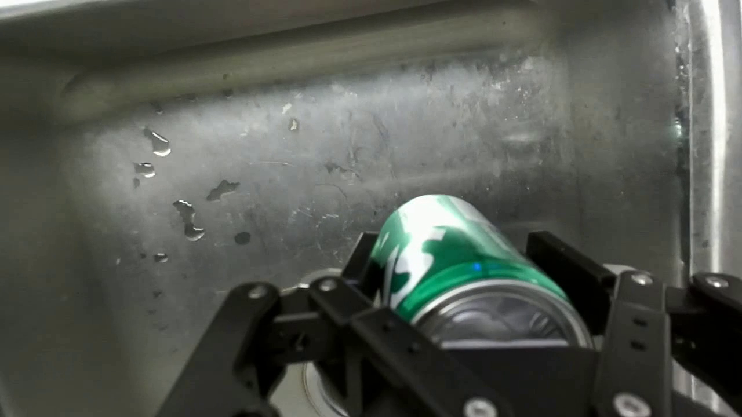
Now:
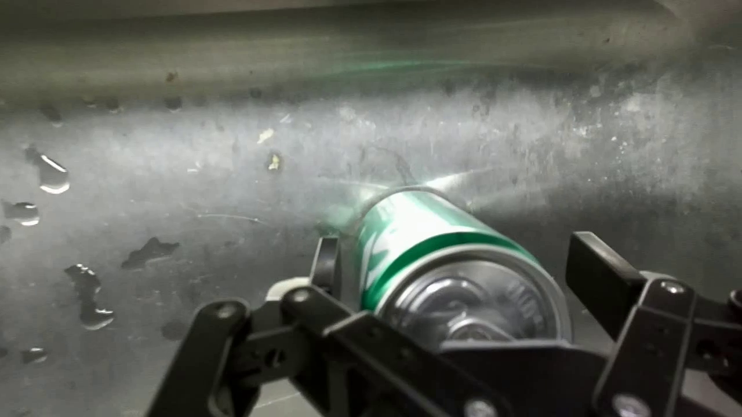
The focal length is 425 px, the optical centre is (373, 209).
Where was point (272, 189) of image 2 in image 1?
[294, 142]
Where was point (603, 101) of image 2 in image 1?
[509, 63]
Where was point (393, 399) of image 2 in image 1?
on the gripper
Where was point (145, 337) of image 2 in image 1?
[225, 243]
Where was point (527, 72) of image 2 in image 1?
[455, 50]
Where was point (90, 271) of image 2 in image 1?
[188, 203]
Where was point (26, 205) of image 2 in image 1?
[147, 164]
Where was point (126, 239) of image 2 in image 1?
[207, 181]
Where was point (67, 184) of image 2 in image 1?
[169, 149]
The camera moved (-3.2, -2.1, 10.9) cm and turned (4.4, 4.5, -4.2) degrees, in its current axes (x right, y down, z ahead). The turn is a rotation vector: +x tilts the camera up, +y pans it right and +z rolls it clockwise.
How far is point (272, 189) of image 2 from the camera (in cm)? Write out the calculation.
Match in image 1: (294, 142)
Lens distortion: small
With the camera's turn undone = (294, 142) rotated by (-4.4, -4.5, 4.2) degrees = (264, 167)
Shift in y = 167 - 189 = -22 px
Pixels from centre = 167 - 209 = -42 px
Depth = (focal length · move down - pixels from centre · move ahead) / shift = (425 · (-2.1) - (-42) · 10.9) / (-22) = (-892.5 - (-457.8)) / (-22) = -434.7 / (-22) = 19.8 cm
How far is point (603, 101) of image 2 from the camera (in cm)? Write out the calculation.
Match in image 1: (509, 63)
Lens distortion: small
With the camera's turn undone = (509, 63) rotated by (-4.4, -4.5, 4.2) degrees = (479, 110)
Shift in x = 479 - 603 = -124 px
Pixels from centre = 479 - 373 = 106 px
Depth = (focal length · move right - pixels from centre · move ahead) / shift = (425 · (-3.2) - 106 · 10.9) / (-124) = (-1360 - 1155.4) / (-124) = -2515.4 / (-124) = 20.3 cm
